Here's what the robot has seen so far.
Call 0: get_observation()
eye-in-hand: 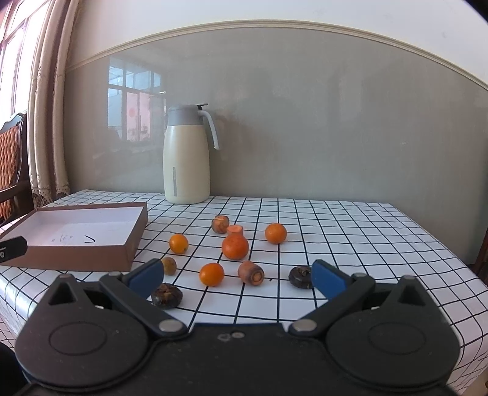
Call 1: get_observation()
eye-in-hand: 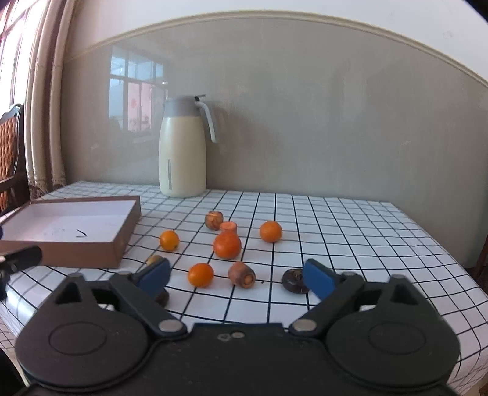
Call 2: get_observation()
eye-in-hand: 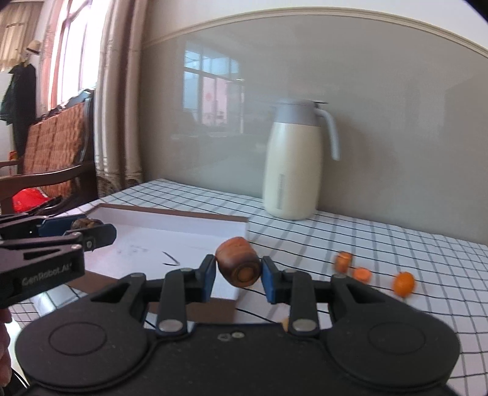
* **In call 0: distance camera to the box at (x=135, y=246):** 361 mm
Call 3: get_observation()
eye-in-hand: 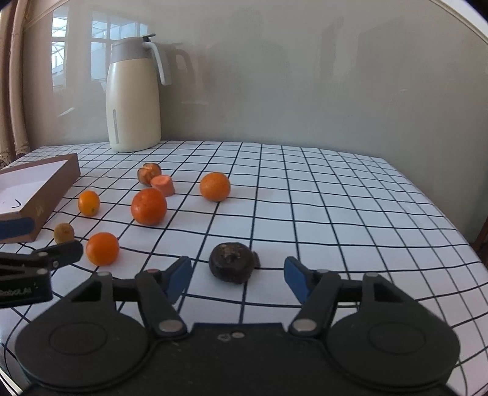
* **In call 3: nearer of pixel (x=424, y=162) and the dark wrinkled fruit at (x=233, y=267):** The dark wrinkled fruit at (x=233, y=267)
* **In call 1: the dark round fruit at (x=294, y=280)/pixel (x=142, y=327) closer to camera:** Pixel (x=142, y=327)
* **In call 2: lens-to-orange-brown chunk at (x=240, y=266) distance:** 131 mm
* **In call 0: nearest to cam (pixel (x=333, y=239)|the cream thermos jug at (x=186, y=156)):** Pixel (x=333, y=239)
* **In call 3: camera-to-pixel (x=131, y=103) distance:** 416 mm
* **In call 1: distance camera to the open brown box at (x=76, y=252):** 272 mm
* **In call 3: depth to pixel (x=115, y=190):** 317 mm
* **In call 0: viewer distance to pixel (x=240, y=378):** 39 mm
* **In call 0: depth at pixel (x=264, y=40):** 550 mm
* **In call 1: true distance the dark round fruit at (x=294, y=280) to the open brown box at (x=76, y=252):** 313 mm
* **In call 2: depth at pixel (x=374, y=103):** 440 mm
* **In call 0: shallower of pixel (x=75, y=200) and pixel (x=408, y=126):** Pixel (x=408, y=126)
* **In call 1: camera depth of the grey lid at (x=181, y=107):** 526 mm
